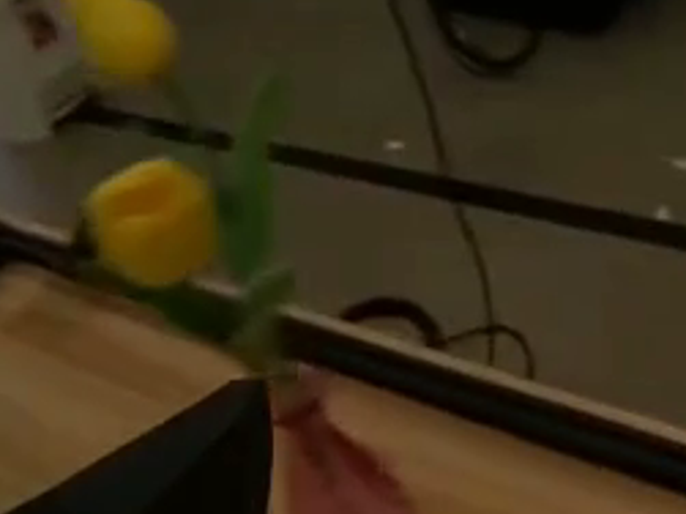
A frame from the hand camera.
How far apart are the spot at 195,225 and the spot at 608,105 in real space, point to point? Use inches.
82.9 inches.
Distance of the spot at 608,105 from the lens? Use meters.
2.187 meters.
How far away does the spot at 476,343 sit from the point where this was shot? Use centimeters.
172.2 centimeters.
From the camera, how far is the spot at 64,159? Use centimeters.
261.7 centimeters.
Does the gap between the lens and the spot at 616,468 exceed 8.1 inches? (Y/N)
Y.
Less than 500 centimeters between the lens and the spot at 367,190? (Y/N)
Y.
